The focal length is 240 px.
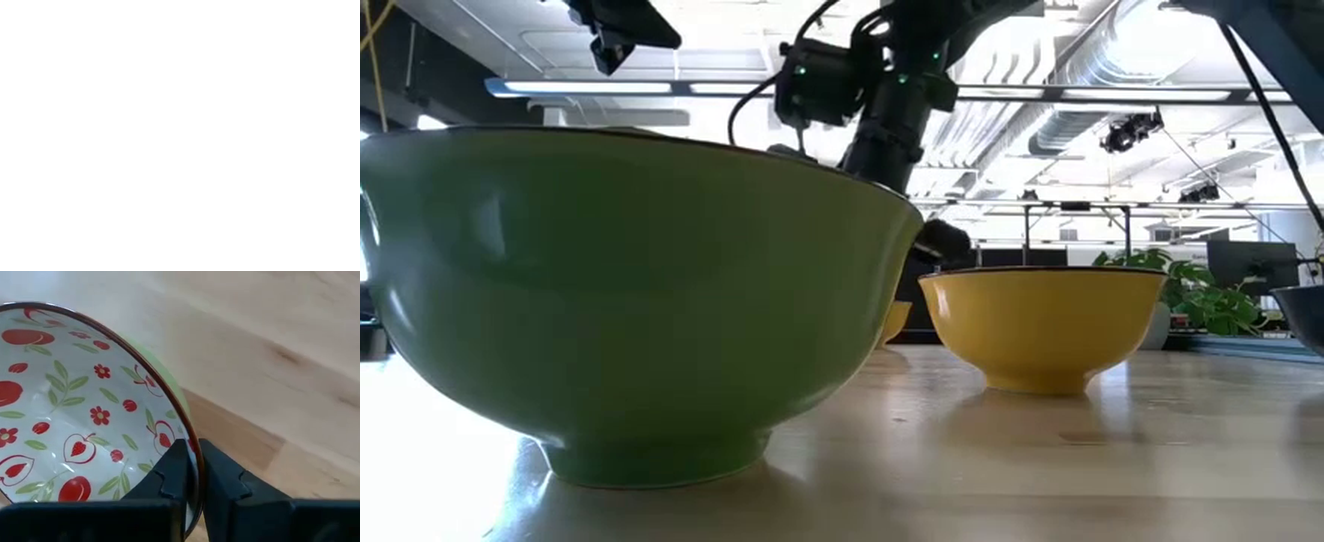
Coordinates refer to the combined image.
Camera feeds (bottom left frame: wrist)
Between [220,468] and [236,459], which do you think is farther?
[236,459]

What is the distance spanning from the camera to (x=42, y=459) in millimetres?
135

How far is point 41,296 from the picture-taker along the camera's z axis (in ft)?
0.501

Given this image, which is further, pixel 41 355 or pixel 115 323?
pixel 115 323

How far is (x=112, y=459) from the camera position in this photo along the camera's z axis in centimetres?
13.7

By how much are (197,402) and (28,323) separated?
9.4 centimetres

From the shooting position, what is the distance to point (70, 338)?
11.0cm

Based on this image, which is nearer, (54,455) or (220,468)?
(220,468)

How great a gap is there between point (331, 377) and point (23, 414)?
16.5 centimetres

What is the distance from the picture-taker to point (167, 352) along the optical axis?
0.464 ft

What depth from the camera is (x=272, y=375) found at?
130 mm

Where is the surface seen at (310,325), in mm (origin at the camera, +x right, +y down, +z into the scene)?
(62, -39, 119)

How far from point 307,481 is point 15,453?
0.549 ft

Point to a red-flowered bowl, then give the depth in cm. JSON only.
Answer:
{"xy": [69, 407], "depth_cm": 13.5}

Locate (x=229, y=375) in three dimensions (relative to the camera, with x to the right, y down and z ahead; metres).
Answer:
(0.027, -0.017, 0.136)

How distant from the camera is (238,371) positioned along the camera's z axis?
134 mm

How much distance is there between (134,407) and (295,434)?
89 millimetres

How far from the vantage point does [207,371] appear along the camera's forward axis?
0.454ft
